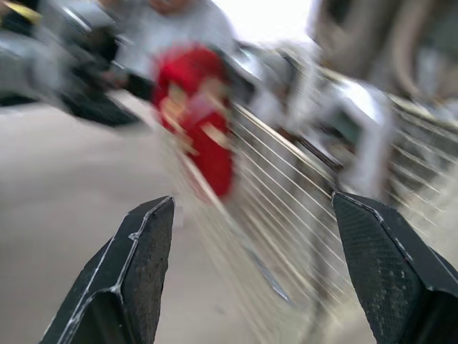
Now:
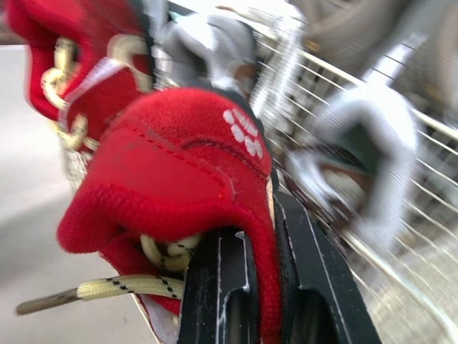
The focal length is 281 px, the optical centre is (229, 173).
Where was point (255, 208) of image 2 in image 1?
moved
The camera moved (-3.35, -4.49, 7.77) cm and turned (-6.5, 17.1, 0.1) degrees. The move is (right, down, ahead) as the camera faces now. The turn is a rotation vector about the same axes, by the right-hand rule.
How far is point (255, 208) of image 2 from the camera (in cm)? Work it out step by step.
In image 1: it moved, so can't triangulate
Depth ≈ 6.8 cm
